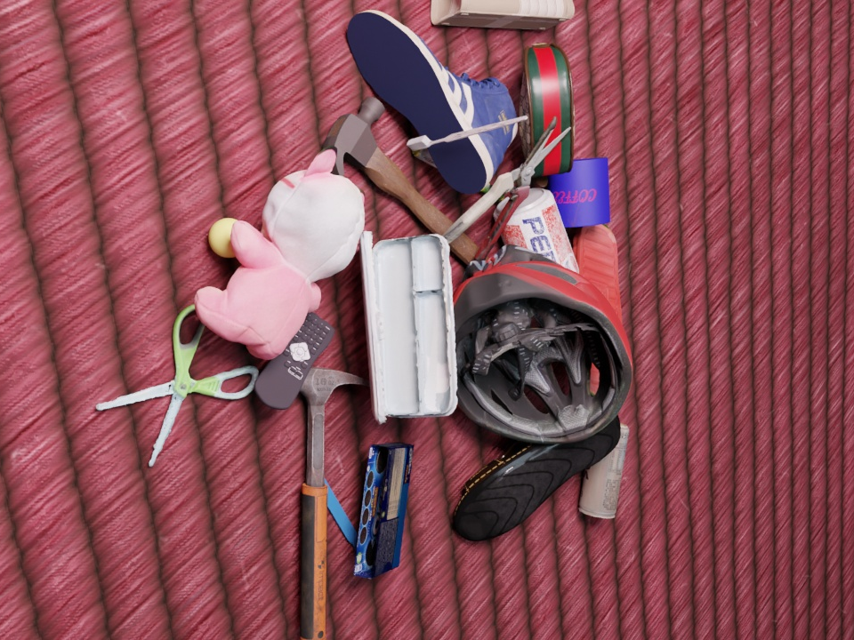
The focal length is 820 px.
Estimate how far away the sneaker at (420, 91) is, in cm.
92.9
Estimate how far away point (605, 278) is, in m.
1.10
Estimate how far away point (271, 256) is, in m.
0.78
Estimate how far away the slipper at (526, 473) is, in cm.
109.0
